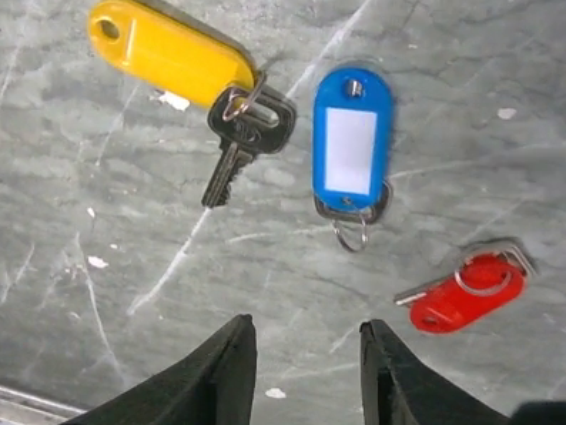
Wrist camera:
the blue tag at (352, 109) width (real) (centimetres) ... 2.2
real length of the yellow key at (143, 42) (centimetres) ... 4.2
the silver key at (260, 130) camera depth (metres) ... 0.172
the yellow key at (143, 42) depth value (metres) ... 0.156
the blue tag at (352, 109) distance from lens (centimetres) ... 15.9
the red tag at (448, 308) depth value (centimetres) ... 20.9
